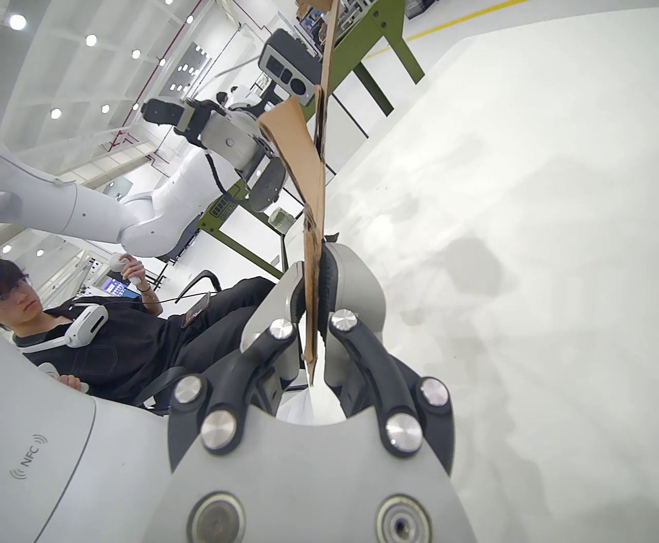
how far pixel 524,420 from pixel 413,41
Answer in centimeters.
411.4 cm or so.
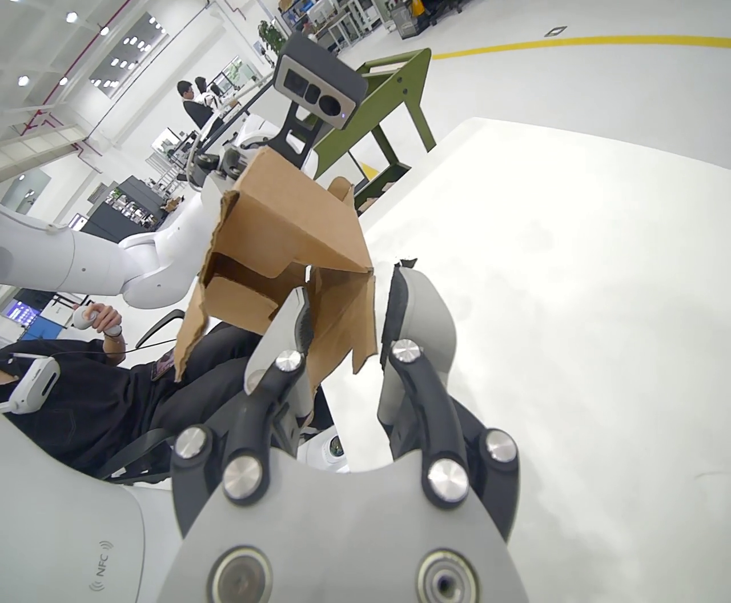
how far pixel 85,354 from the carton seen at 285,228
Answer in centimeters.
105.7 cm or so.
